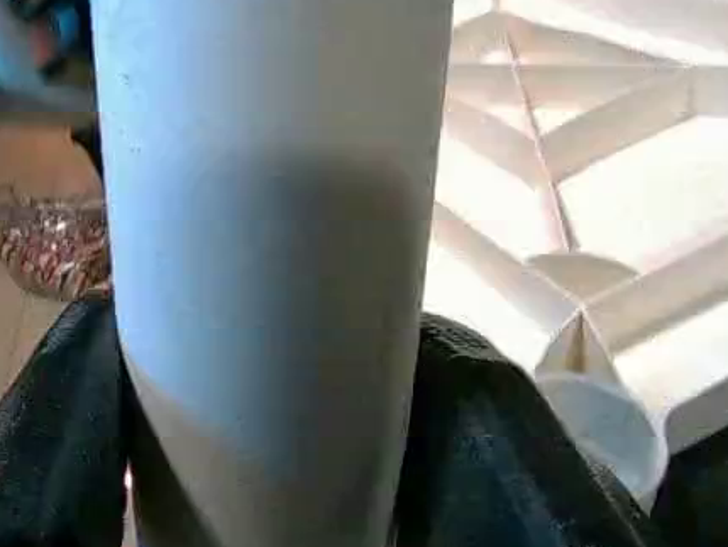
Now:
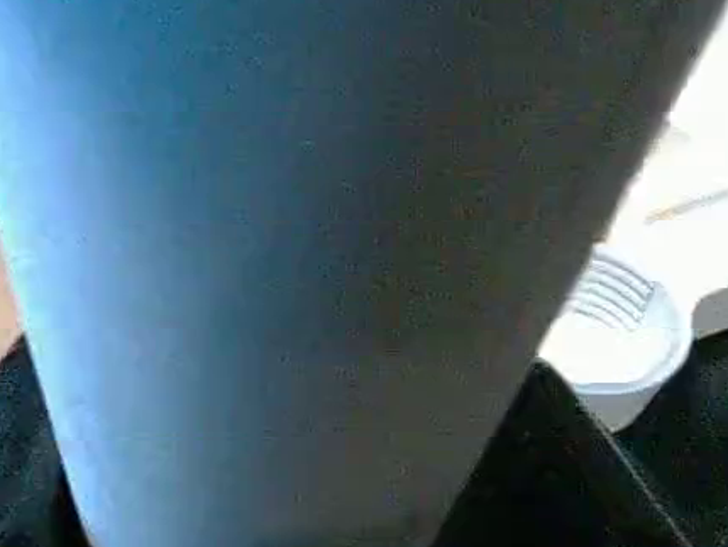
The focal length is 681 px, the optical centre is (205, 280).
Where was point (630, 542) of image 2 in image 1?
on the gripper
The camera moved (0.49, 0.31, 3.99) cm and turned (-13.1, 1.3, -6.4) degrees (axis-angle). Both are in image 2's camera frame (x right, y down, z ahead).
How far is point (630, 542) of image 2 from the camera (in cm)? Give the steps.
Match in image 1: it moves with the camera, so can't triangulate
Depth ≈ 6.1 cm
